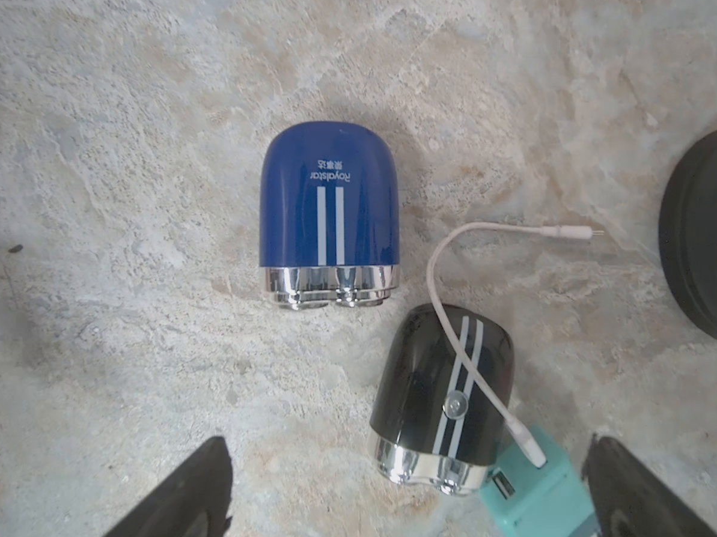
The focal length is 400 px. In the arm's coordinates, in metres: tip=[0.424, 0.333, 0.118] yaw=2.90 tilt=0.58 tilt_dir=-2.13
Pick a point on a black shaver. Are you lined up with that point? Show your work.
Black shaver: pixel (443, 391)
Going straight down, the gripper lands at: (369, 359)
Error right in the image ≈ 0.026 m
Error up in the image ≈ -0.006 m
Image right, in the arm's axes = (cos(yaw), sin(yaw)) = (cos(2.90), sin(2.90)) = (-0.971, 0.239)
Image up, in the arm's axes = (-sin(yaw), cos(yaw)) = (-0.239, -0.971)
Move = error right * image right + error up * image up = 0.026 * (-0.971, 0.239) + (-0.006) * (-0.239, -0.971) = (-0.024, 0.012) m
Goal = tip + move = (0.424, 0.333) + (-0.024, 0.012) = (0.400, 0.345) m
Distance to move = sqrt((-0.024)^2 + 0.012^2) = 0.027 m
Lined up (within 0.02 m)? 0.027 >= 0.02, so no
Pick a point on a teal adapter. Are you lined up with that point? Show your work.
Teal adapter: pixel (536, 498)
Going straight down, the gripper lands at: (369, 359)
Error right in the image ≈ 0.065 m
Error up in the image ≈ -0.047 m
Image right, in the arm's axes = (cos(yaw), sin(yaw)) = (cos(2.90), sin(2.90)) = (-0.971, 0.239)
Image up, in the arm's axes = (-sin(yaw), cos(yaw)) = (-0.239, -0.971)
Move = error right * image right + error up * image up = 0.065 * (-0.971, 0.239) + (-0.047) * (-0.239, -0.971) = (-0.052, 0.061) m
Goal = tip + move = (0.424, 0.333) + (-0.052, 0.061) = (0.372, 0.394) m
Distance to move = sqrt((-0.052)^2 + 0.061^2) = 0.080 m
Lined up (within 0.02 m)? 0.080 >= 0.02, so no
